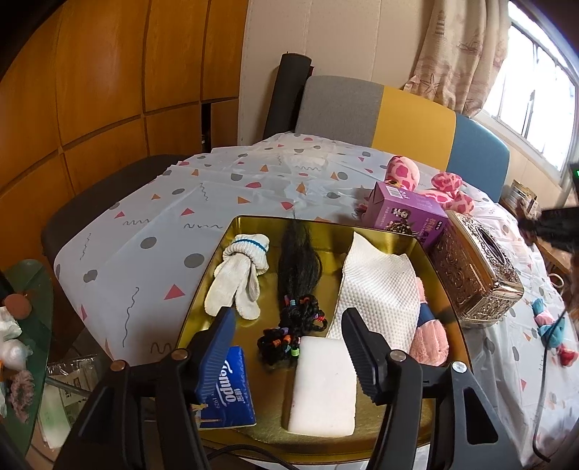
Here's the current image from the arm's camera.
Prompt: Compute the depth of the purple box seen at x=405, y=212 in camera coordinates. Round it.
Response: Around 28 centimeters.

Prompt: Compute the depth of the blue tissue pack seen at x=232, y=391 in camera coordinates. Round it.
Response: Around 15 centimeters.

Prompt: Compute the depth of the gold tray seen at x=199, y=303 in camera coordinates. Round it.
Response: Around 21 centimeters.

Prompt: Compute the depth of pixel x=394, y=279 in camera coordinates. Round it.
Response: Around 25 centimeters.

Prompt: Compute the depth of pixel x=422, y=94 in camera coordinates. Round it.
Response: Around 80 centimeters.

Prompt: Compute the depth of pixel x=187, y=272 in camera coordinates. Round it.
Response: Around 29 centimeters.

